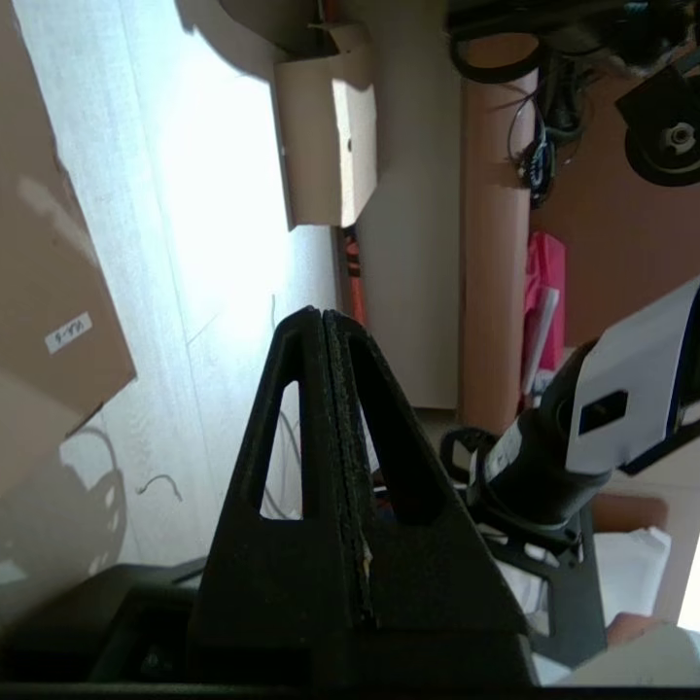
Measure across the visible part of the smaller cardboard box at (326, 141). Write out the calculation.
Actual size ~ 28.4 cm
Endpoints: (320, 57), (334, 227)
Size in the image = sqrt((334 - 320)**2 + (227 - 57)**2) = 171 px
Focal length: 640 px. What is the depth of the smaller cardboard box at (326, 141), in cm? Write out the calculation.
Depth = focal length * actual size / size in the image = 640 * 28.4 / 171 = 106.3 cm
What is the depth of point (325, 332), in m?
0.10
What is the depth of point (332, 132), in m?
1.05
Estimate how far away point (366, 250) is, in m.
1.44
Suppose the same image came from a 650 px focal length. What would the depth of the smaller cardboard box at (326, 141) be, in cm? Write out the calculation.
Depth = focal length * actual size / size in the image = 650 * 28.4 / 171 = 108.0 cm
